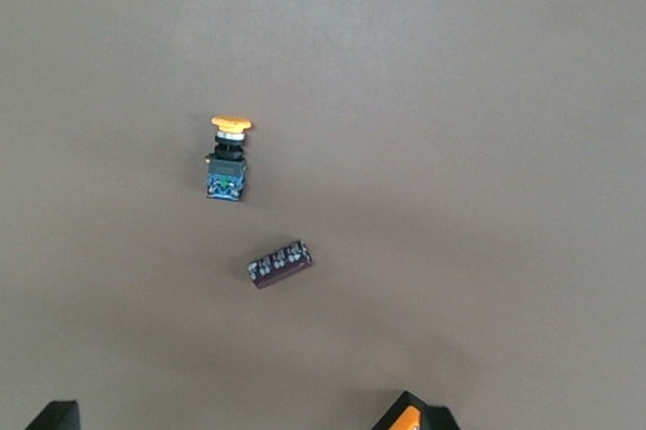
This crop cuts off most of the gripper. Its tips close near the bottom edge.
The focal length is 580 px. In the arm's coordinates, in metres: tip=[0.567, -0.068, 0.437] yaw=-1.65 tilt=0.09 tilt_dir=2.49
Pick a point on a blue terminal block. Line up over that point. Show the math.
Blue terminal block: pixel (224, 163)
Going straight down, the gripper lands at: (298, 187)
Error right in the image ≈ -0.071 m
Error up in the image ≈ 0.030 m
Image right, in the arm's axes = (cos(yaw), sin(yaw)) = (cos(-1.65), sin(-1.65)) = (-0.079, -0.997)
Image up, in the arm's axes = (-sin(yaw), cos(yaw)) = (0.997, -0.079)
Move = error right × image right + error up × image up = -0.071 × (-0.079, -0.997) + 0.030 × (0.997, -0.079) = (0.036, 0.068) m
New position = tip + move = (0.567, -0.068) + (0.036, 0.068) = (0.603, 0.000) m
Distance to move = √(0.036² + 0.068²) = 0.077 m
Lined up already (within 0.02 m)? 0.077 ≥ 0.02, so no
